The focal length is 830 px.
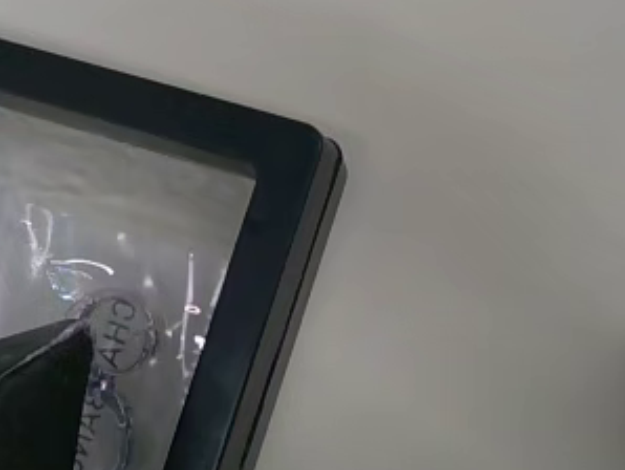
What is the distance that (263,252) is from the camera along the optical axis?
9.8 cm

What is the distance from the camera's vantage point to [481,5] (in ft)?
0.366

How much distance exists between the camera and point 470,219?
0.108 meters

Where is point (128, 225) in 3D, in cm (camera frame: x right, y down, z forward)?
(-2.5, -0.1, 11.2)

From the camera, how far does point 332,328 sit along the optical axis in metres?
0.111

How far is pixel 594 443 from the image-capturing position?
0.331 ft

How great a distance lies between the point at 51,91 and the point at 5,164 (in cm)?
1.7

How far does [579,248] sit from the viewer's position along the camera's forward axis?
105 mm

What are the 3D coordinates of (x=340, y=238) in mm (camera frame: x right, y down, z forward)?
(4, 0, 112)

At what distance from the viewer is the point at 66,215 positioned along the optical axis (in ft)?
0.373

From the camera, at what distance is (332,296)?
11.1 centimetres

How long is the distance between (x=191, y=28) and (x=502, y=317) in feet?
0.196

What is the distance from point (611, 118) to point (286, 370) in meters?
0.054

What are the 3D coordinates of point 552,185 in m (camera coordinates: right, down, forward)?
(0.031, -0.006, 0.107)

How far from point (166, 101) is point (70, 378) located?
0.035m

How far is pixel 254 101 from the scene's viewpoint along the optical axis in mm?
117

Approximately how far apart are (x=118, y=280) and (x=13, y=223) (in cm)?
1.7

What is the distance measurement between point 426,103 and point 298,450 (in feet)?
0.161
